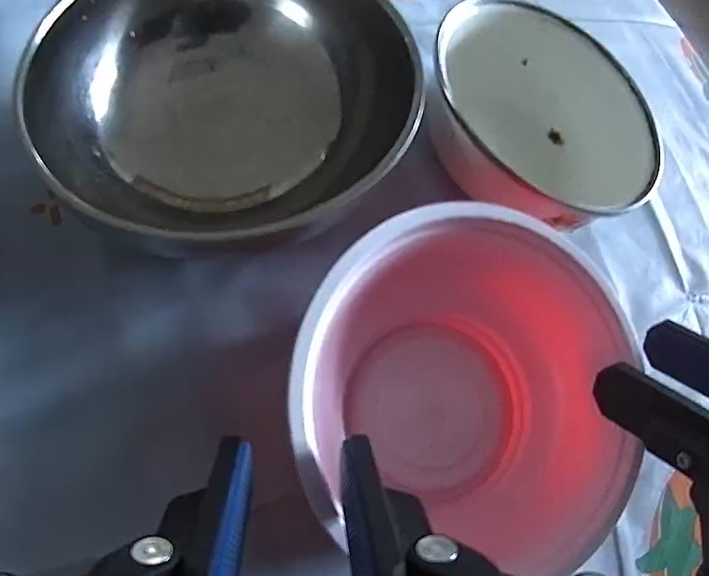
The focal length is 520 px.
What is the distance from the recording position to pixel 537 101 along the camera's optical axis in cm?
23.6

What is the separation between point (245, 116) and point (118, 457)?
0.128 meters

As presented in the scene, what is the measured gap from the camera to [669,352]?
0.155 m

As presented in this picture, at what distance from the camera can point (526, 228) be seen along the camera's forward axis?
0.154m

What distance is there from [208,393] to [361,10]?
14.6 centimetres

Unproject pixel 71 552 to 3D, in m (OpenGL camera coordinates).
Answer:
(-0.097, -0.092, -0.142)

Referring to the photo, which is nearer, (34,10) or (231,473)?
(231,473)

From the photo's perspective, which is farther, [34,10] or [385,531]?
[34,10]

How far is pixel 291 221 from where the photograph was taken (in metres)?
0.130

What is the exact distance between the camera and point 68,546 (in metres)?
0.142

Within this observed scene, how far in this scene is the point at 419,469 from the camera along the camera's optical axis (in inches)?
6.86

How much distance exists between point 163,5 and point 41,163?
0.277 ft

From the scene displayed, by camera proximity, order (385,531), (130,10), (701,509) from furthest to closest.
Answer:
(130,10) → (701,509) → (385,531)

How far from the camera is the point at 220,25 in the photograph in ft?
0.561

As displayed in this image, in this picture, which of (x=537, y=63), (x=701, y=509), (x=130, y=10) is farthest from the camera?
(x=537, y=63)

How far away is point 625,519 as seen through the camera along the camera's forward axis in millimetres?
191

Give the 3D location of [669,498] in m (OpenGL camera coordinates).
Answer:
(0.156, -0.096, -0.199)

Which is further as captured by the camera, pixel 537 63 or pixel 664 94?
pixel 664 94

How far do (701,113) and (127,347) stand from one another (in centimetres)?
37.7

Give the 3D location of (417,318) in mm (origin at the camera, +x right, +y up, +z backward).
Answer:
(22, -11, -181)

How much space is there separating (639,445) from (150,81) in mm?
208

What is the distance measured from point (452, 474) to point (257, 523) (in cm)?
7.1

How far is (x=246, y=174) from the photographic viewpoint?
169mm
